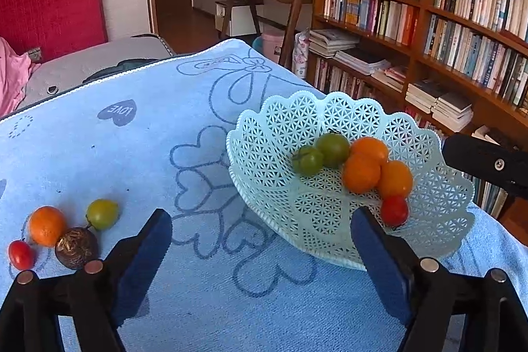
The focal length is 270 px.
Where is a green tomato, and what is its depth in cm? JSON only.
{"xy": [306, 160], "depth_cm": 24.3}
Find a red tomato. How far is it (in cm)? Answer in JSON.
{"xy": [393, 208], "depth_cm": 20.1}
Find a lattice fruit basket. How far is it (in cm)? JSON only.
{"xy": [311, 212], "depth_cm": 21.9}
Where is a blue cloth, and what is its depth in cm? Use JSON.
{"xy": [243, 324], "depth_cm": 15.2}
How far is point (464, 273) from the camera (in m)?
0.163
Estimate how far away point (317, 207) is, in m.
0.223
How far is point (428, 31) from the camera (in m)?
1.057
